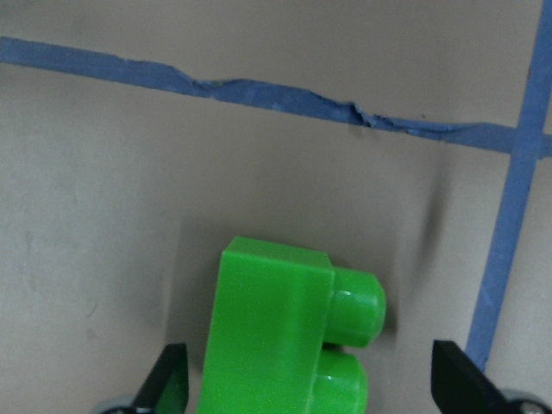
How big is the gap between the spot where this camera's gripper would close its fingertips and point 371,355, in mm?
27

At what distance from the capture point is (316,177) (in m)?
0.159

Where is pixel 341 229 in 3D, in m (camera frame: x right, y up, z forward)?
(0.026, -0.009, 0.160)

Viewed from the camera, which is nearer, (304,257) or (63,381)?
(304,257)

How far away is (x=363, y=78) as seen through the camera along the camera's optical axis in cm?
15.4

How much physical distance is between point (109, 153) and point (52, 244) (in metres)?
0.045

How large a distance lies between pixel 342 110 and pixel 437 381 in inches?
4.11

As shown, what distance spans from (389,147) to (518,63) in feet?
0.189

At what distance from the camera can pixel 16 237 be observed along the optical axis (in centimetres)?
16.6

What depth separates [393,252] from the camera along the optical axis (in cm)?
16.0

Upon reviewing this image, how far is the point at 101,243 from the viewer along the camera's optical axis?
165mm

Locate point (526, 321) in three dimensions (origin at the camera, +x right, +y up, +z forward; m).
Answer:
(0.100, -0.046, 0.161)

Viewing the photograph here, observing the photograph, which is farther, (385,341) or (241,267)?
(385,341)

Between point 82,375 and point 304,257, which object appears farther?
point 82,375

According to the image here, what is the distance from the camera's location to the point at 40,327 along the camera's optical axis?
169 mm

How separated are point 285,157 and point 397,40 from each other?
0.200 feet

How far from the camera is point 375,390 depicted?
16.6 cm

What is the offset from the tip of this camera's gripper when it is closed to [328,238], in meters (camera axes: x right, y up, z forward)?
(0.008, 0.045, 0.001)

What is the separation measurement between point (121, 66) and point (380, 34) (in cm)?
10.1

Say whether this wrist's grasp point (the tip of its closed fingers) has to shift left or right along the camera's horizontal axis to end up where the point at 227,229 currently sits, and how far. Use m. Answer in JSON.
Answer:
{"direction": "left", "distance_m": 0.032}

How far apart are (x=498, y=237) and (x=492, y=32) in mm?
79

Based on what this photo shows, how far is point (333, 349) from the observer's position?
0.156 m

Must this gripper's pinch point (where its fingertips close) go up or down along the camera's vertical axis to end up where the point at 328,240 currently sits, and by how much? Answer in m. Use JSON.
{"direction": "up", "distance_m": 0.044}

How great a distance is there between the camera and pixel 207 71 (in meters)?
0.157

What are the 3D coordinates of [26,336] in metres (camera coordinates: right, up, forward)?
(-0.107, -0.055, 0.170)
